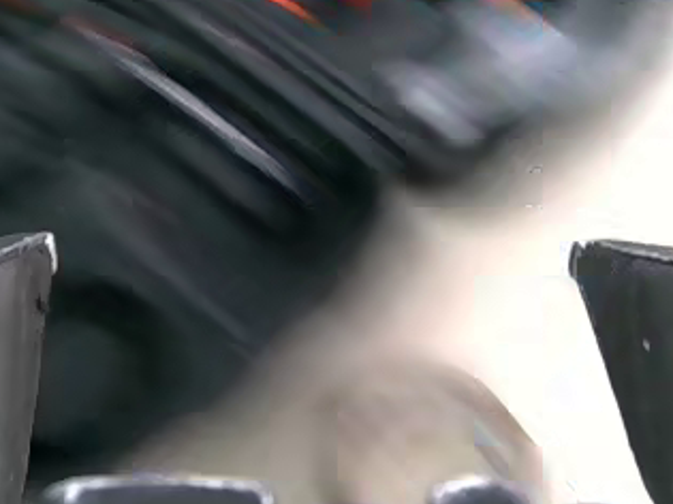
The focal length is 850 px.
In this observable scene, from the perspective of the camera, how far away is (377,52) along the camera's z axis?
278 millimetres

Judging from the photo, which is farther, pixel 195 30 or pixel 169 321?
pixel 195 30

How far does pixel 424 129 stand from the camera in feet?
0.85

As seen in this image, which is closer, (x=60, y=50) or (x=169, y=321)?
(x=169, y=321)

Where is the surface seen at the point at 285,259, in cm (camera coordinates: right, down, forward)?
(-1.4, 0.2, 23.5)

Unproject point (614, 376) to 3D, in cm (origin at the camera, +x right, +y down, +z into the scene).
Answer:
(3.1, 1.4, 9.9)

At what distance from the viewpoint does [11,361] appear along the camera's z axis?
8.4 cm

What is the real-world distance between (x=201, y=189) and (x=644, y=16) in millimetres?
161

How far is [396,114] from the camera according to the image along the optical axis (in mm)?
263

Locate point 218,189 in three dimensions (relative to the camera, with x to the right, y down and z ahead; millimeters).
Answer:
(-34, -19, 245)

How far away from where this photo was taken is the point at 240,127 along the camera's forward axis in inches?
10.14

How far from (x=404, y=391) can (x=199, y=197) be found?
8.0 cm

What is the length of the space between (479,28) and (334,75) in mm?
55

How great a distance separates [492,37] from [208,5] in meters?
0.10

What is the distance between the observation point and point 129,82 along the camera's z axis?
26.5 centimetres

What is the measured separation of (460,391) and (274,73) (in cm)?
11.1

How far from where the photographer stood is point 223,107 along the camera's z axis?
0.860 feet

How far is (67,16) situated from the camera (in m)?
0.28

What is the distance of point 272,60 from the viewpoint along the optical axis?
0.27 metres

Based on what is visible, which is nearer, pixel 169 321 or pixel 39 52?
pixel 169 321

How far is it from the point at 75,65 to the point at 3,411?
0.21 meters
